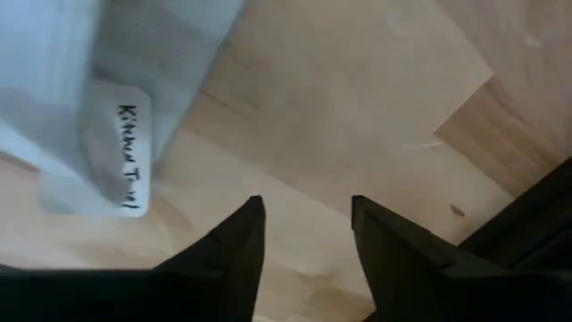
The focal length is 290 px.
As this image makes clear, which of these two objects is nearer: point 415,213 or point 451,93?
point 451,93

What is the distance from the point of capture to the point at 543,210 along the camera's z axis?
0.492 feet

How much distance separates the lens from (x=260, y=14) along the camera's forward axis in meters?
0.088

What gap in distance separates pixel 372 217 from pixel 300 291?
103mm

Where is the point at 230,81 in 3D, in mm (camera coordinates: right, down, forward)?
(-18, -27, 98)

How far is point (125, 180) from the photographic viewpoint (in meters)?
0.111

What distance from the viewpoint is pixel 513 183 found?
0.482 feet

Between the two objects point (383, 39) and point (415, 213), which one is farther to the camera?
point (415, 213)

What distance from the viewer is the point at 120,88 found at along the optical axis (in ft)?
0.306

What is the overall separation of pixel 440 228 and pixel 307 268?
7.7 cm

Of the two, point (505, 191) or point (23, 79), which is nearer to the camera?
point (23, 79)

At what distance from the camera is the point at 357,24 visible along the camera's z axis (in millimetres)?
93

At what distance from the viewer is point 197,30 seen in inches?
3.43

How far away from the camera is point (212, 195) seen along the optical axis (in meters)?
0.123

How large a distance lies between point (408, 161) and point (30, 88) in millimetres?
141

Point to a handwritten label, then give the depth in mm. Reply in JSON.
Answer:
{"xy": [128, 161], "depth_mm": 107}

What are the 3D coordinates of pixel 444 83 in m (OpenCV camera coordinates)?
(0.062, -0.030, 0.110)

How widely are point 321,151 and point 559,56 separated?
0.100 metres
